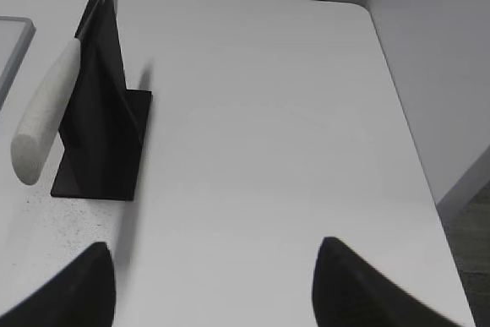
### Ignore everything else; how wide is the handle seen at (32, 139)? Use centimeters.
Roughly 2.2 centimeters

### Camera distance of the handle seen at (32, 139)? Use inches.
Roughly 9.7 inches

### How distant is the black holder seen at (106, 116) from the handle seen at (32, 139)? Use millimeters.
Roughly 150 millimeters

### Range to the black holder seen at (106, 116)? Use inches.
Roughly 15.4 inches

